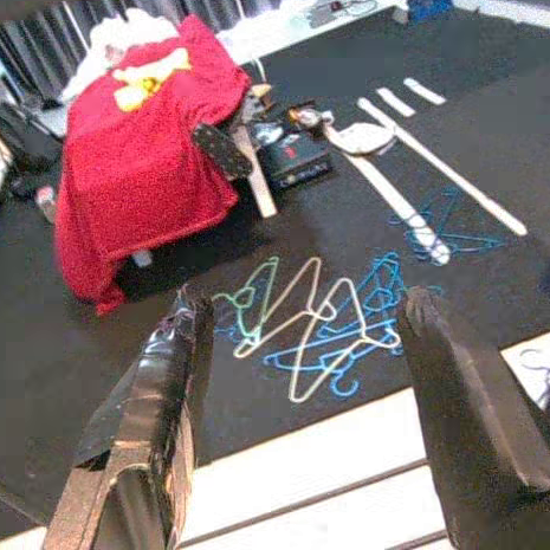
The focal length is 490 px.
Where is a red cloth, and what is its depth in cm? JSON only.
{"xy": [138, 161], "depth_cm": 119.8}
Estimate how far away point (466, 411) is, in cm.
7.4
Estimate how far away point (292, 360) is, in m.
1.08
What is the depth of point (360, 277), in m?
1.21
